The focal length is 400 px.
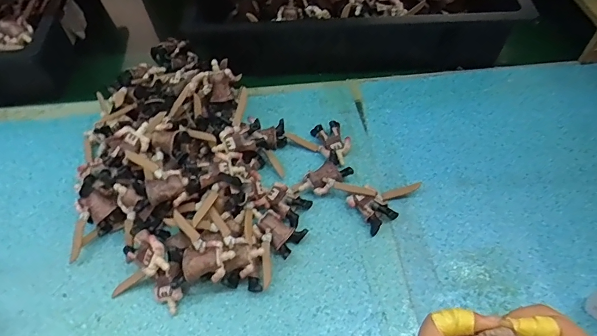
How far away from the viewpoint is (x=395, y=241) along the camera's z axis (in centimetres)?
42.0

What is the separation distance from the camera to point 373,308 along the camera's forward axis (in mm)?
383

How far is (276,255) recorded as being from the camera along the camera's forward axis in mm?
413

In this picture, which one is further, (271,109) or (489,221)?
(271,109)

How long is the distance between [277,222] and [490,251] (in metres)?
0.22

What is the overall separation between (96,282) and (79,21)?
435 mm

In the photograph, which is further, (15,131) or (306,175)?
(15,131)

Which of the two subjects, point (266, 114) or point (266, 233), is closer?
point (266, 233)

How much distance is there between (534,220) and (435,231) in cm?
10.8

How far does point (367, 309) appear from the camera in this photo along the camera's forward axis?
383 mm

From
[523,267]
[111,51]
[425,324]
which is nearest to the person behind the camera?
[425,324]

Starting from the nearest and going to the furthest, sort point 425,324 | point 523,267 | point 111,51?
1. point 425,324
2. point 523,267
3. point 111,51

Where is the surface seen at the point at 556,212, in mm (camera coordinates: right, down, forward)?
(281, 48, 433)

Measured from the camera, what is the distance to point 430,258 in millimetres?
408

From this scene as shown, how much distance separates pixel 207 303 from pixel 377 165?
0.24 meters

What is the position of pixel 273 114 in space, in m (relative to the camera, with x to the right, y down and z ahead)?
(-0.034, -0.071, 0.530)

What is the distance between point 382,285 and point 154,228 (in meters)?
0.24

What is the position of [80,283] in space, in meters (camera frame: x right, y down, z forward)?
(-0.222, 0.118, 0.406)

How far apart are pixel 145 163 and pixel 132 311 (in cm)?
14.6

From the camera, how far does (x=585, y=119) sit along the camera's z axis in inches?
19.65

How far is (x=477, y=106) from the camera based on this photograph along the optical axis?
0.53 meters

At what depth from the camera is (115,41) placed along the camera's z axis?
76.0 centimetres

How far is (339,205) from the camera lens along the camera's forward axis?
1.468 feet
